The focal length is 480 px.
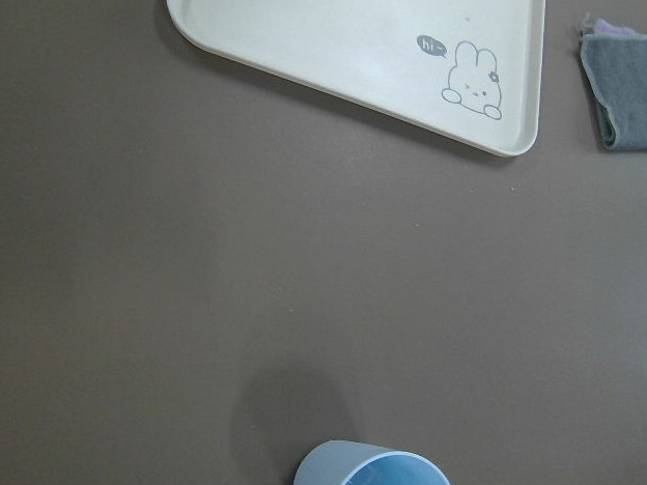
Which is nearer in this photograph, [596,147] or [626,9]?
[596,147]

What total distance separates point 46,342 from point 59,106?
0.14m

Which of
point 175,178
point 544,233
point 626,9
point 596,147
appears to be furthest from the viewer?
point 626,9

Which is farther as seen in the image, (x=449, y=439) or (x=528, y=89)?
(x=528, y=89)

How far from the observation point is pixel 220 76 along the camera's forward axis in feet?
1.09

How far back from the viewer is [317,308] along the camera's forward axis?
12.94 inches

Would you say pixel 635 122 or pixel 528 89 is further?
pixel 635 122

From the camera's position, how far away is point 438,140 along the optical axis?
1.272 ft

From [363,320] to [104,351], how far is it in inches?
6.54

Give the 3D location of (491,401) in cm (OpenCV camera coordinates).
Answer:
(12.7, 12.0, 36.3)

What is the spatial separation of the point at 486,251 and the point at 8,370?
1.090 ft

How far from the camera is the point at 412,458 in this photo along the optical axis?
9.83 inches

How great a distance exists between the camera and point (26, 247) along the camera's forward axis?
27.6cm

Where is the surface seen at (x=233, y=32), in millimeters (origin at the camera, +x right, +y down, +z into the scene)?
(-63, -147, 340)

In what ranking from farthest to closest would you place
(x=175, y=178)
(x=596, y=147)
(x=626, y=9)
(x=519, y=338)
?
(x=626, y=9) > (x=596, y=147) > (x=519, y=338) > (x=175, y=178)

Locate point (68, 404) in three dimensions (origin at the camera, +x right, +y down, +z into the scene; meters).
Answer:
(-0.142, 0.091, 0.269)

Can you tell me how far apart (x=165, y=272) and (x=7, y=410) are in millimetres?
110

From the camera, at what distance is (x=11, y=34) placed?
0.959ft

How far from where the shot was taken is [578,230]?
0.42 metres

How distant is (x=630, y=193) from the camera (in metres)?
0.45

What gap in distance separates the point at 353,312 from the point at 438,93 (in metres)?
0.19

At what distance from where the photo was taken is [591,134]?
1.474 ft

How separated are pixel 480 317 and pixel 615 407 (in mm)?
152
